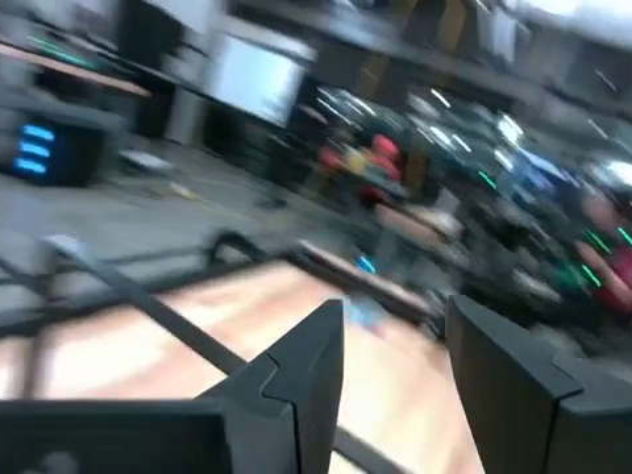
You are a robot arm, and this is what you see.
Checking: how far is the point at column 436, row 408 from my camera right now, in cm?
43.0
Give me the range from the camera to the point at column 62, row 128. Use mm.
2691
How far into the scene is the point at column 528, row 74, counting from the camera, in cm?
327.1
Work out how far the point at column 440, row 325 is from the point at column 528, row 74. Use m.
3.273
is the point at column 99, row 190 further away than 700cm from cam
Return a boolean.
false
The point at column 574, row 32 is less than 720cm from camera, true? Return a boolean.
true
